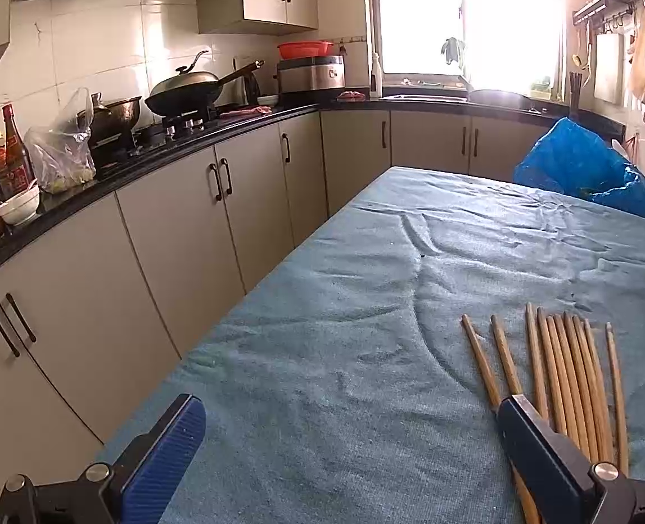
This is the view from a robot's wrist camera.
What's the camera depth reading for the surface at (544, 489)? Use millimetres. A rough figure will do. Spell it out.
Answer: Sixty-two millimetres
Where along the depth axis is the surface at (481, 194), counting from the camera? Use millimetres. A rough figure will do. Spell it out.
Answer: Five hundred twenty-three millimetres
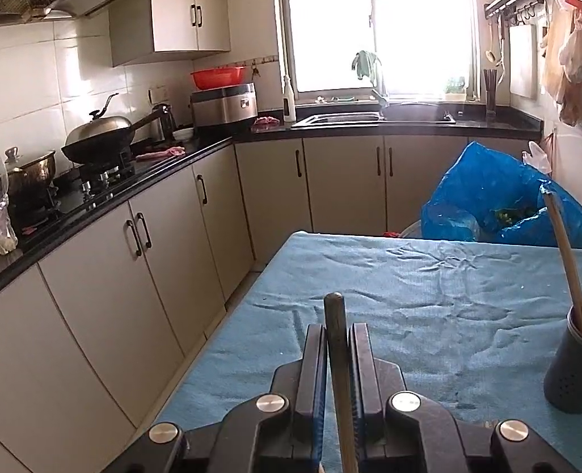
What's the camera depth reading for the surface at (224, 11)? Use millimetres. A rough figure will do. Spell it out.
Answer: One thousand eight hundred forty-six millimetres
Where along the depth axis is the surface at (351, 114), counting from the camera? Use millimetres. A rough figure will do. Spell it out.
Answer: One thousand seven hundred eighty-one millimetres
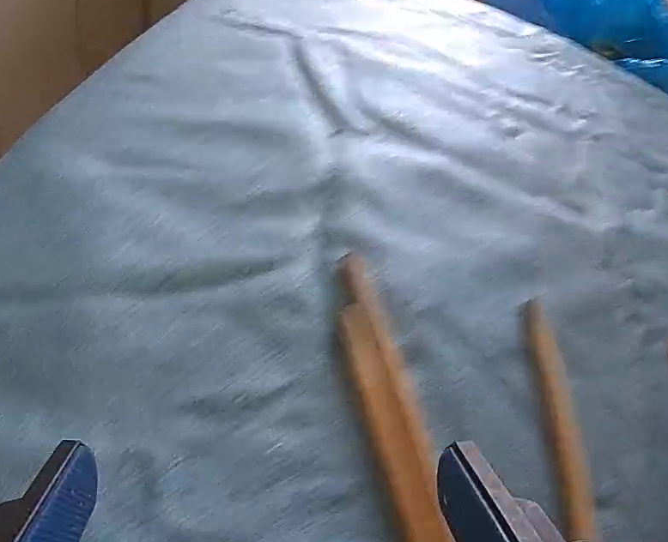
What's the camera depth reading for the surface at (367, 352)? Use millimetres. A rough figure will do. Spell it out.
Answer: One hundred seventy-eight millimetres
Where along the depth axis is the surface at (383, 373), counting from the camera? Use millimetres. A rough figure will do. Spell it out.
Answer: One hundred seventy-four millimetres
